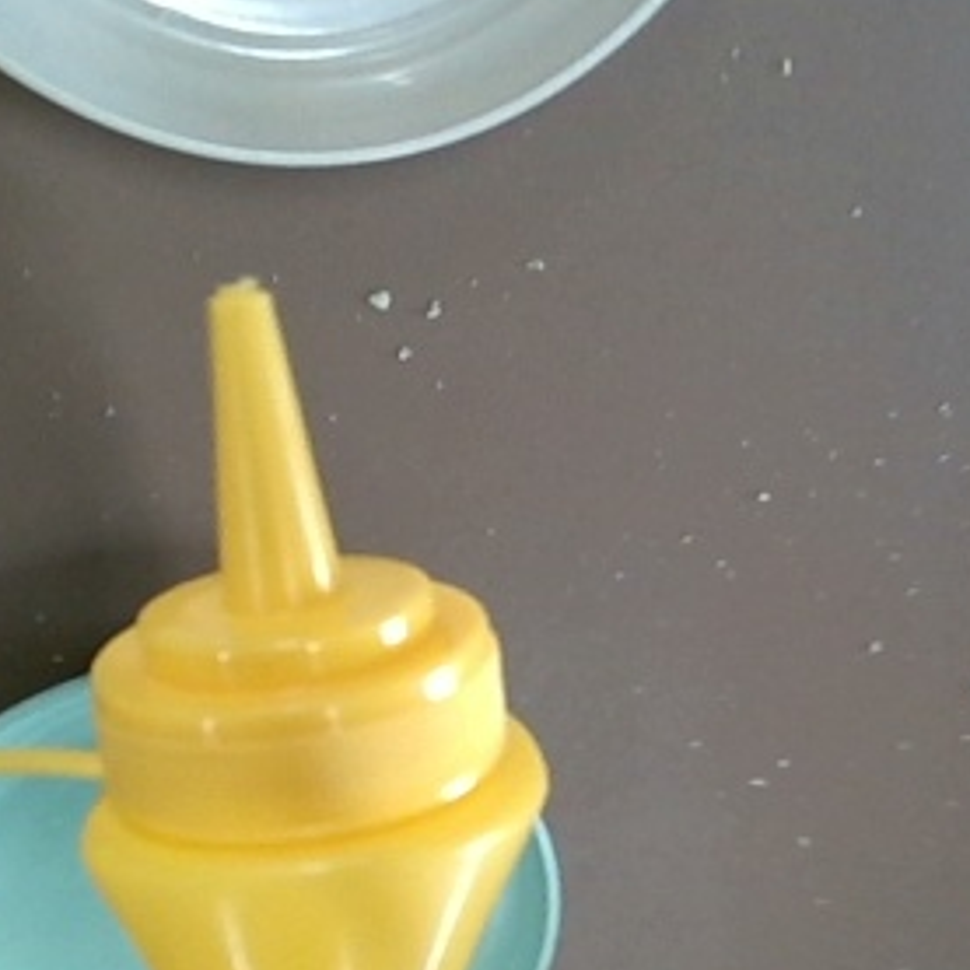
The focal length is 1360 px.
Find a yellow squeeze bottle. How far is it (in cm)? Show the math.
Position in the image: (327, 786)
Opposite edges: (87, 839), (476, 944)
Span in the image = sqrt((476 - 87)^2 + (944 - 839)^2) = 403 px
Real span ≈ 4.0 cm
Depth = focal length * real span / span in the image = 1360 * 4.0 / 403 = 13.5 cm
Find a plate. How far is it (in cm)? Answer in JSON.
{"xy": [358, 1], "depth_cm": 27.6}
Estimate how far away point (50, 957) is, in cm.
38.9
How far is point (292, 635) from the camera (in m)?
0.131
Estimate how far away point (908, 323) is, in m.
0.354
